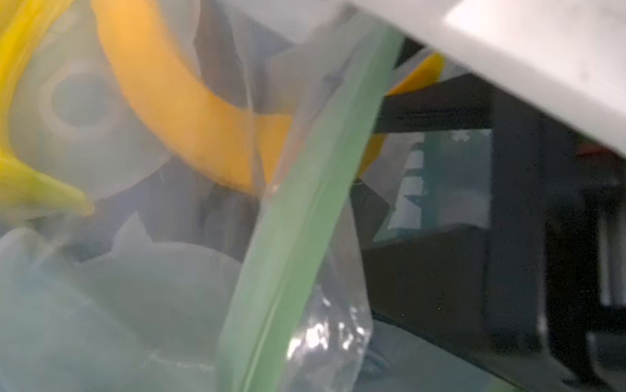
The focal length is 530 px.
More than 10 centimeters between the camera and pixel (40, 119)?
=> Yes
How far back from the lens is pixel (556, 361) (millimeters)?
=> 104 millimeters
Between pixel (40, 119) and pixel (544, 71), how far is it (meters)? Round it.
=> 0.19 meters
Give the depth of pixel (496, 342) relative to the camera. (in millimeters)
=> 110 millimeters
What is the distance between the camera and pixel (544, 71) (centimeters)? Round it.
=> 6 centimeters
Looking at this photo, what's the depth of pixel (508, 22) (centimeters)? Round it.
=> 6 centimeters
